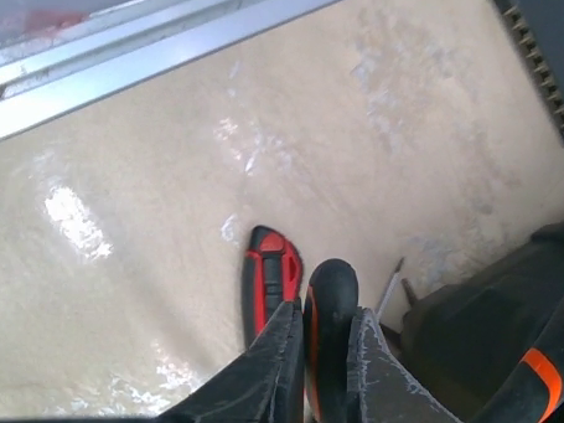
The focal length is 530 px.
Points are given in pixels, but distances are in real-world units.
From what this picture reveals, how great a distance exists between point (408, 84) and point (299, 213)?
0.145 m

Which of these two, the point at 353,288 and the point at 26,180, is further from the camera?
the point at 26,180

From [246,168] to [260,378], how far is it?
289mm

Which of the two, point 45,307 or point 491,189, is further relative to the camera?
point 491,189

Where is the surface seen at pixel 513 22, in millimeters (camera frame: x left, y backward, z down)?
(-209, -461, -171)

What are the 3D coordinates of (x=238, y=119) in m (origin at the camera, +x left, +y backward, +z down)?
(0.028, -0.377, -0.063)

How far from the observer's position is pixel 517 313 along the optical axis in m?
0.248

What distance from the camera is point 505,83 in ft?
1.521

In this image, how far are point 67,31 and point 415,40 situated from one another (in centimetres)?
25.8

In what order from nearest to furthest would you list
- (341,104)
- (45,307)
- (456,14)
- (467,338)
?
(467,338) → (45,307) → (341,104) → (456,14)

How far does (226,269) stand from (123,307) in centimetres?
6.6

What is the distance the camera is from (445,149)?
0.432m

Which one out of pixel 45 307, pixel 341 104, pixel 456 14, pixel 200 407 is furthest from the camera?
pixel 456 14

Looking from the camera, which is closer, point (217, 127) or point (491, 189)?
point (217, 127)

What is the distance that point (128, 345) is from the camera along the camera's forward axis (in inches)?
13.23

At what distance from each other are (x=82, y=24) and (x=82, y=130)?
0.078 meters

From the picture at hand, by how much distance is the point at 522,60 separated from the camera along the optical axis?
47.4cm

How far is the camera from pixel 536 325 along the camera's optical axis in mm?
230

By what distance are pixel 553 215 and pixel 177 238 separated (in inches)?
13.21

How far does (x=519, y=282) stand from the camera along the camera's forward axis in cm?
27.9

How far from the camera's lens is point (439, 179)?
1.397ft

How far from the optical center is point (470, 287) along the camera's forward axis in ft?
0.978

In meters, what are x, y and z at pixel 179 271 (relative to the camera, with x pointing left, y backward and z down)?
(0.064, -0.351, 0.038)
